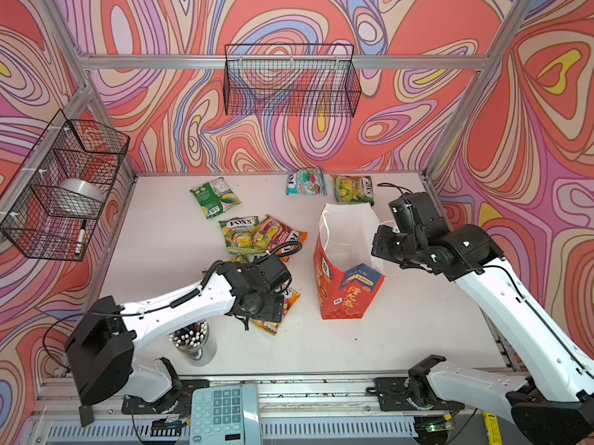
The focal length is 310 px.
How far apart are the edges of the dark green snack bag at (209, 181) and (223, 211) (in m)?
0.14
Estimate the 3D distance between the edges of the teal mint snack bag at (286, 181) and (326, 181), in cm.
15.3
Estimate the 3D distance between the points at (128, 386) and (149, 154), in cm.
87.1
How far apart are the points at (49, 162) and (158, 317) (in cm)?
54.2
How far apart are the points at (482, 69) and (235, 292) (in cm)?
97.8
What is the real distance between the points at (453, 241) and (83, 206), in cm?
76.2
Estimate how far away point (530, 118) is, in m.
0.80
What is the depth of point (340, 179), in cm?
118.1
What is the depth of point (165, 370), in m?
0.64
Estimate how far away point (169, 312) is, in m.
0.47
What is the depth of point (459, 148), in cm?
109.9
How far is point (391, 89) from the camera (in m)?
1.03
